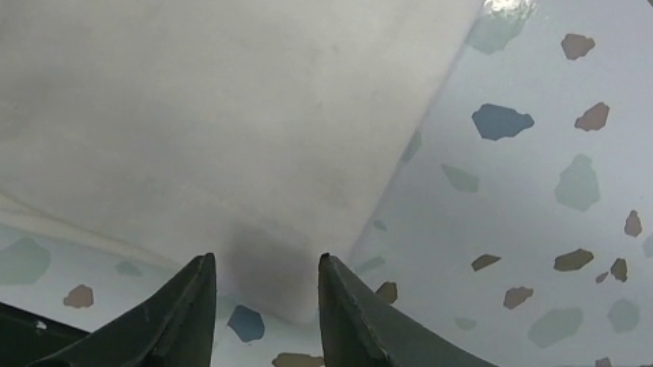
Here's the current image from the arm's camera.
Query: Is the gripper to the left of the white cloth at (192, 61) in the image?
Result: No
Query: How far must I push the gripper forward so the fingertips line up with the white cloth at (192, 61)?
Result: Approx. 4.8 cm
